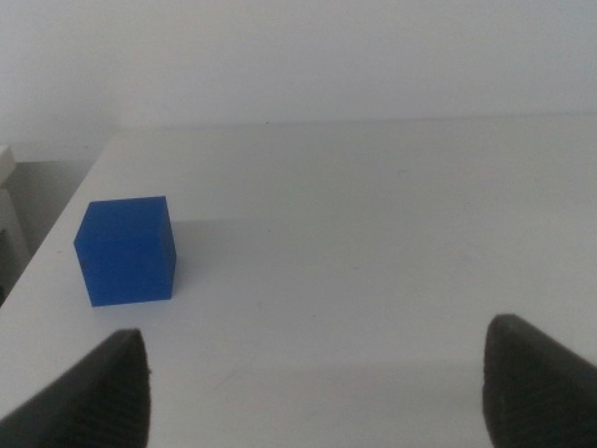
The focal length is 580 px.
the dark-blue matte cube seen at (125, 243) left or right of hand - left
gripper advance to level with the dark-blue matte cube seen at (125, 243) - 23cm
